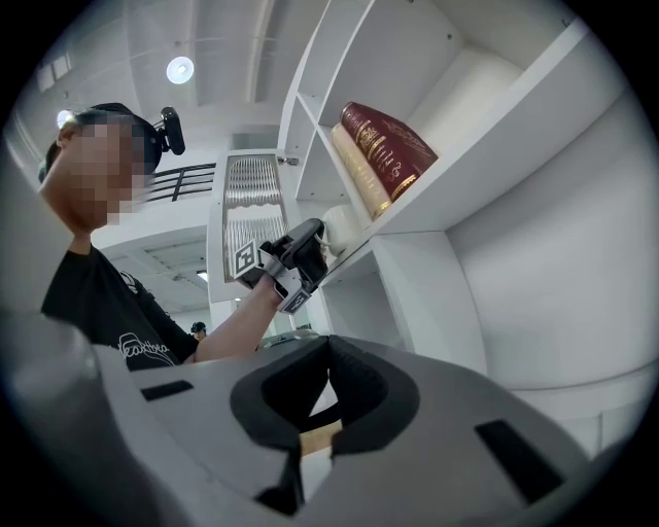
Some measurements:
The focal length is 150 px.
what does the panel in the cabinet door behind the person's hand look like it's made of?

It looks like ribbed, see-through glass or plastic.

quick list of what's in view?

person, books, white shelves, grippers, ceiling lights, cabinet door, railing

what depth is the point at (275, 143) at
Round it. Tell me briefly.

287 cm.

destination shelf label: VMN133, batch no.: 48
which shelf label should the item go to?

It should go to the shelf labelled VMN133.

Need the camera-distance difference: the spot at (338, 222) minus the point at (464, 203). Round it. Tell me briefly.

That's about 12 cm.

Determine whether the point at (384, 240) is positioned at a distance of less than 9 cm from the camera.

nope

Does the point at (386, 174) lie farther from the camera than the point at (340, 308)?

nope

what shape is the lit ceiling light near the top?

The ceiling light looks round.

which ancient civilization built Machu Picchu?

the Inca

